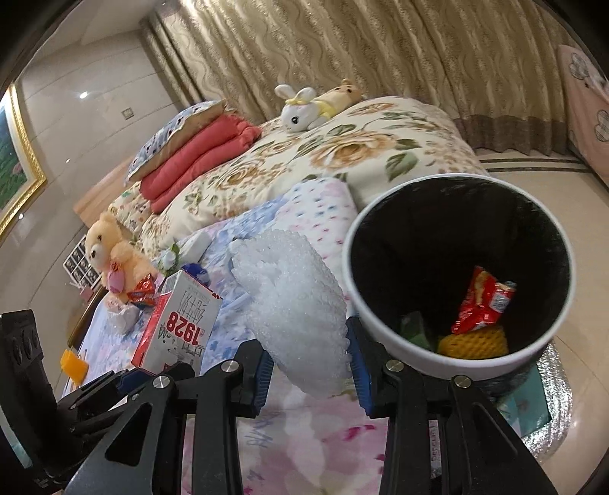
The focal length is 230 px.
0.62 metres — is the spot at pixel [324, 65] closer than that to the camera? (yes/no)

no

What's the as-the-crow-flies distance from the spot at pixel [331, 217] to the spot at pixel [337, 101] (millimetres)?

670

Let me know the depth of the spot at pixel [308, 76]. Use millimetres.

1131

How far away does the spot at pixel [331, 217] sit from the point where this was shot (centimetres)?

31.2

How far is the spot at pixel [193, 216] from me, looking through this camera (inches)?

25.6

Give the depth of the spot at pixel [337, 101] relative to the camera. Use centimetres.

71.4

